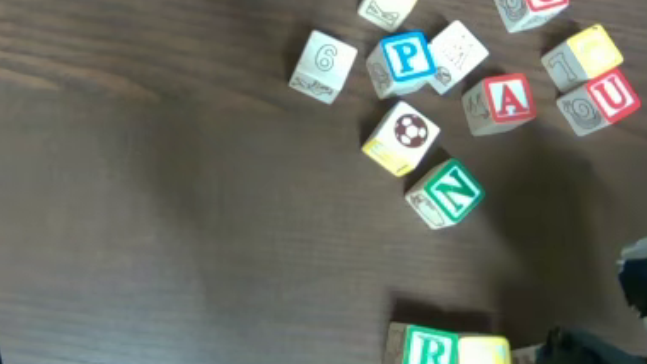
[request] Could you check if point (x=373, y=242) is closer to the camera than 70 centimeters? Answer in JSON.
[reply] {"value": true}
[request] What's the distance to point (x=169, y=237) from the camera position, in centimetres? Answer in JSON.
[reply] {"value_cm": 32.0}
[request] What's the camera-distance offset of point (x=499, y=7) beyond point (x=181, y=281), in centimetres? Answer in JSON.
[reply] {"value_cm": 8.3}
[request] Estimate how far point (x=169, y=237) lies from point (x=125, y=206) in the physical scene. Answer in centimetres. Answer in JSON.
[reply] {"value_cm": 3.2}
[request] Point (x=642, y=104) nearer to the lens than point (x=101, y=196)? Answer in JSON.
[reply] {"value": false}
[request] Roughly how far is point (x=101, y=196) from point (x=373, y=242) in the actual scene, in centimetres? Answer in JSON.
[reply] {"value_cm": 16.7}
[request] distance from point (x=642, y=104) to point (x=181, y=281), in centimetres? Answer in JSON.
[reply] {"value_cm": 34.0}
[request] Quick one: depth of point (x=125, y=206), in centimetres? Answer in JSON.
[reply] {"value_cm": 31.7}
